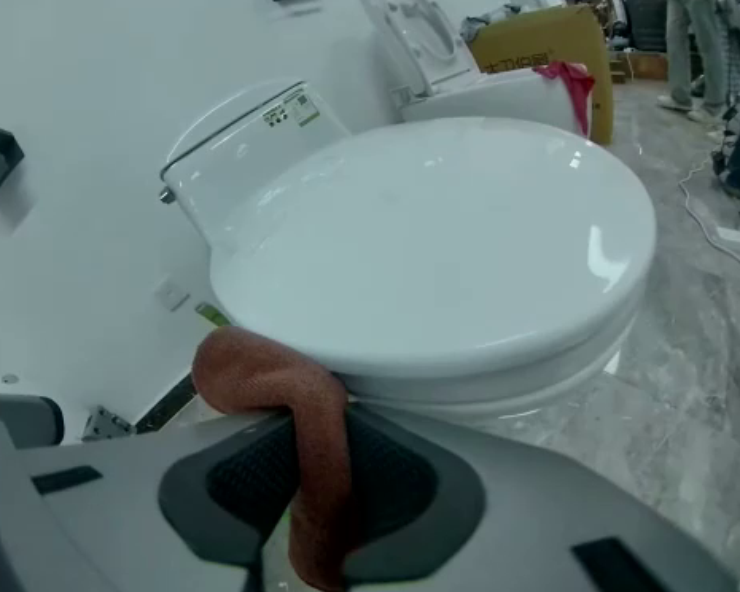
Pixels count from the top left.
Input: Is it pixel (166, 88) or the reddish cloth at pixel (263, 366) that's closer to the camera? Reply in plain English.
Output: The nearer to the camera, of pixel (166, 88) and the reddish cloth at pixel (263, 366), is the reddish cloth at pixel (263, 366).
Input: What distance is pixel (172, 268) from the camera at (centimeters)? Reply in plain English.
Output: The distance from the camera to pixel (172, 268) is 59.7cm.
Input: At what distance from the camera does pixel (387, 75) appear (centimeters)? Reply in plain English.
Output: The depth of pixel (387, 75) is 83.1cm.
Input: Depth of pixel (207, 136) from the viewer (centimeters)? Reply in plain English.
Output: The range from the camera to pixel (207, 136) is 34.2cm.
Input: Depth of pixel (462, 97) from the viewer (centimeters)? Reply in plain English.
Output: Measured from the camera, pixel (462, 97) is 61.5cm away.
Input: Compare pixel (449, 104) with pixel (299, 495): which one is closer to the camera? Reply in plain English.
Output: Between pixel (449, 104) and pixel (299, 495), the one more in the foreground is pixel (299, 495).
